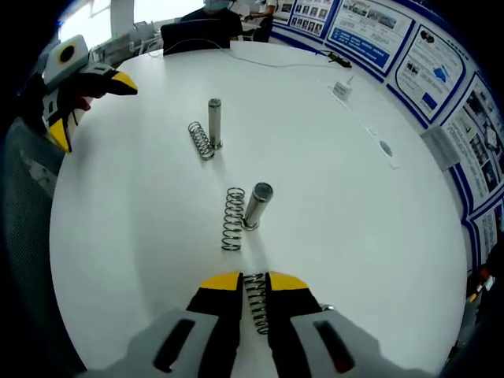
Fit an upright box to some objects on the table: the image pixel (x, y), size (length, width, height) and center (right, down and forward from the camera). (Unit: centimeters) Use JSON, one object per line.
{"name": "metal pin", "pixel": [262, 193], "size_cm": [1.2, 1.1, 5.9], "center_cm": [0.2, 1.7, 11.6]}

